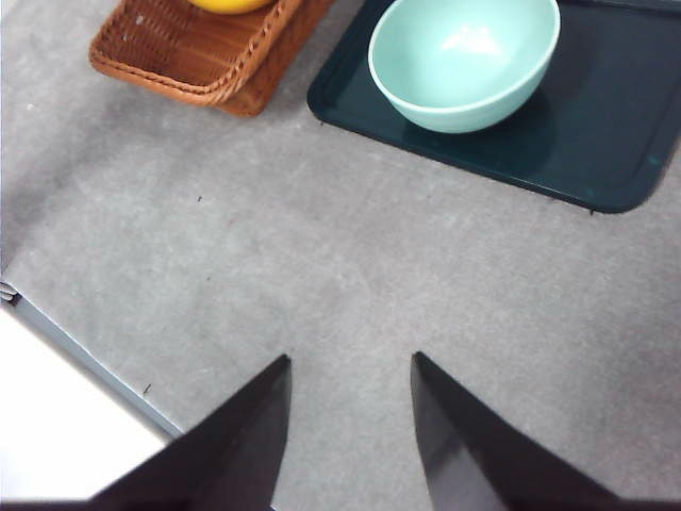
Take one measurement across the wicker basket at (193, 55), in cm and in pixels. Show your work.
Actual size ~ 18.2 cm
Edge pixels: (89, 58), (293, 58)
Size in pixels = 293 - 89 = 204 px
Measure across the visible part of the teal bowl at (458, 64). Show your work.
Actual size ~ 10.9 cm
Edge pixels: (369, 66), (547, 66)
Size in pixels = 547 - 369 = 178 px
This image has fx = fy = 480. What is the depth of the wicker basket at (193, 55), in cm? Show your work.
Depth = focal length * actual size / size in pixels = 480 * 18.2 / 204 = 42.8 cm
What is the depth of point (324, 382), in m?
0.312
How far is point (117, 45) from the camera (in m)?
0.448
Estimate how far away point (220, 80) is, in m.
0.359
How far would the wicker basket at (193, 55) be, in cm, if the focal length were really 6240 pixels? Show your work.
Depth = focal length * actual size / size in pixels = 6240 * 18.2 / 204 = 556.7 cm
